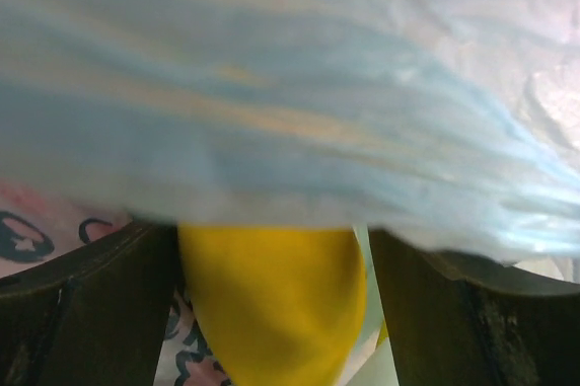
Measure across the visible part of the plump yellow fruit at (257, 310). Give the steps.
Physical span ≈ 6.0 cm
Opposite edges: (194, 310), (364, 310)
Span in pixels = 364 − 194 = 170 px
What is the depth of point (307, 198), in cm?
15.7
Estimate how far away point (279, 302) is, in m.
0.128
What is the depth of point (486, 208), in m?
0.225
